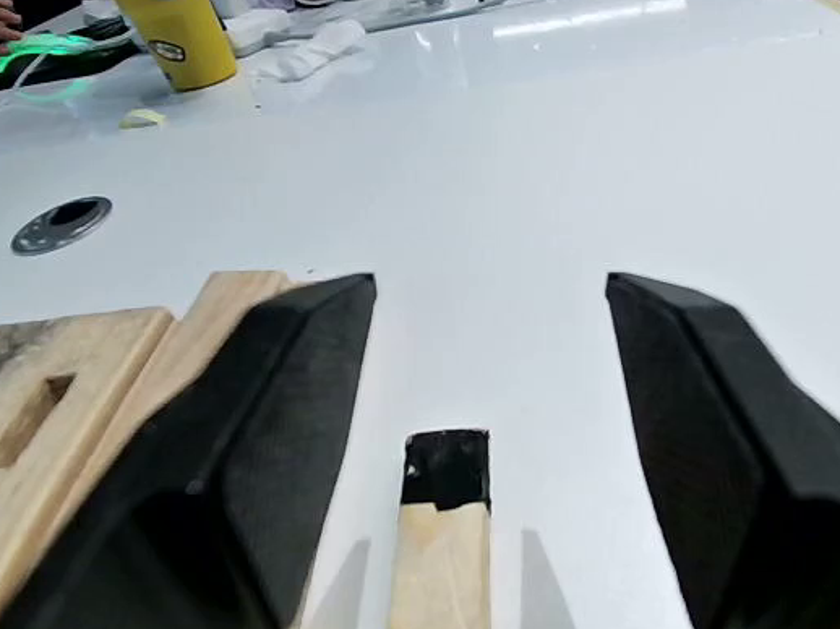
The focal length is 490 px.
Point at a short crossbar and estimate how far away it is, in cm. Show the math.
Pixel: (441, 548)
Edges: (398, 533), (488, 533)
Size in pixels = 488 − 398 = 90 px
Physical size ≈ 2.3 cm
Distance = focal length × physical size / size in pixels = 490 × 2.3 / 90 = 12.5 cm
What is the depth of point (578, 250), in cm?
22.2
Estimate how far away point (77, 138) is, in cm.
43.1
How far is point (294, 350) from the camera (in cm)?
6.7
